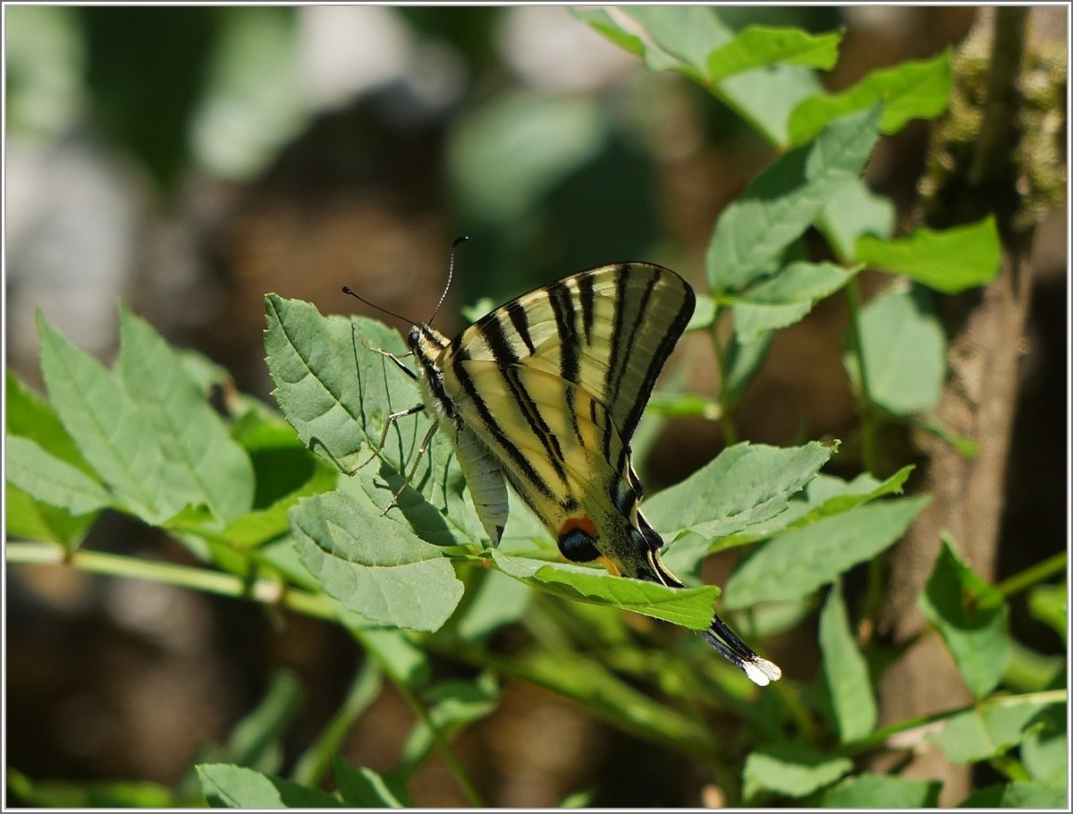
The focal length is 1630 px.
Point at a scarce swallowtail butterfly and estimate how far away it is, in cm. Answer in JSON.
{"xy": [565, 416], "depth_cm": 23.5}
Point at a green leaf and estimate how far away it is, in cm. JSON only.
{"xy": [359, 412], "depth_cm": 19.8}
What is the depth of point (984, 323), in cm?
27.1
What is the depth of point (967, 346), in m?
0.27
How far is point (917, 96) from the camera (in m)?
0.24
